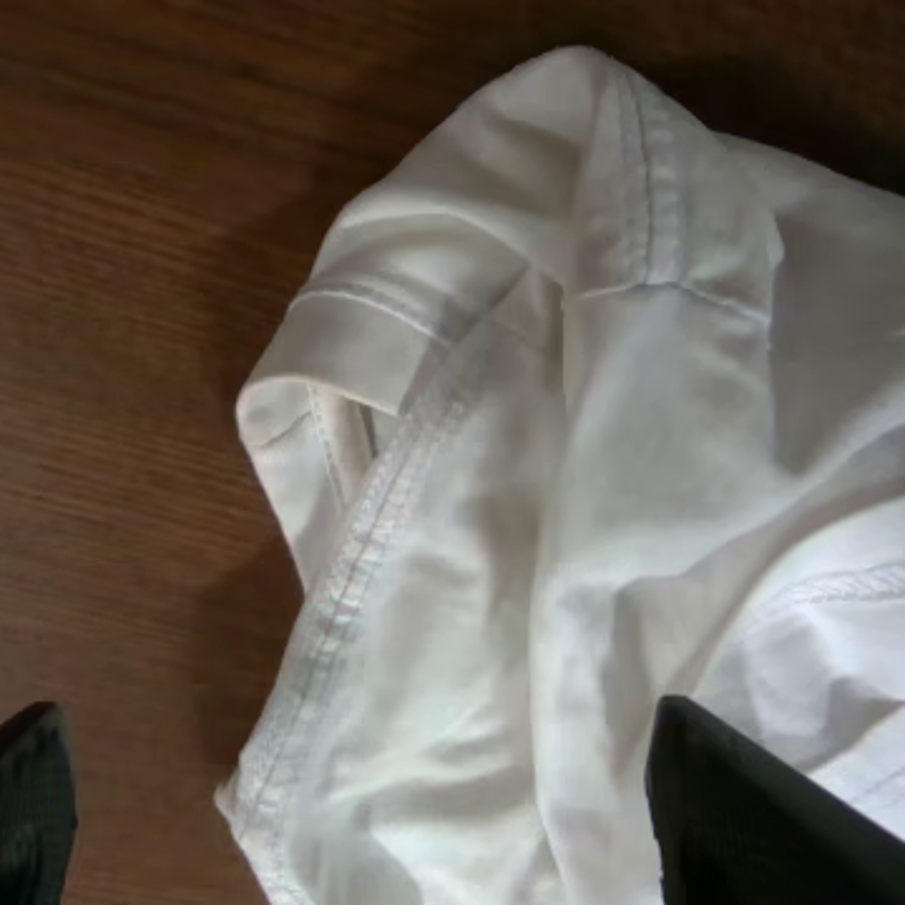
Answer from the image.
<question>How far are the pincers' tips from the white shirt located at <707, 428>? Roughly is fine. Answer in a sentence.</question>
<answer>I'd put it at 80 mm.</answer>
